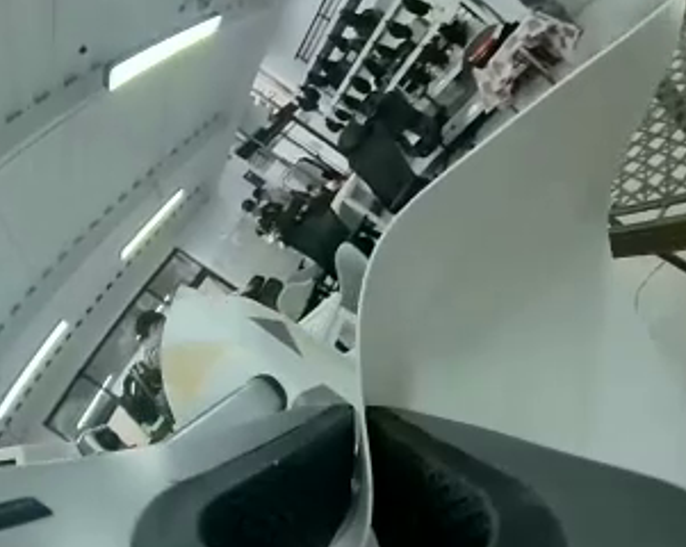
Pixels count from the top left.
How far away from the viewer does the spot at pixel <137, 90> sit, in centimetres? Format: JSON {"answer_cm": 262.8}
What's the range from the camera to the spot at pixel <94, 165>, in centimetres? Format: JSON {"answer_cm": 279.4}
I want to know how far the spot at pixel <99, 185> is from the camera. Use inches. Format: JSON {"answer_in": 121.6}
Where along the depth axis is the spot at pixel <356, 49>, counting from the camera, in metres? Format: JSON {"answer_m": 3.028}
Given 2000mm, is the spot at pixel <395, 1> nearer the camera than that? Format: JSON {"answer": false}
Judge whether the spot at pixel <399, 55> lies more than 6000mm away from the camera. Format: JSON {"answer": false}
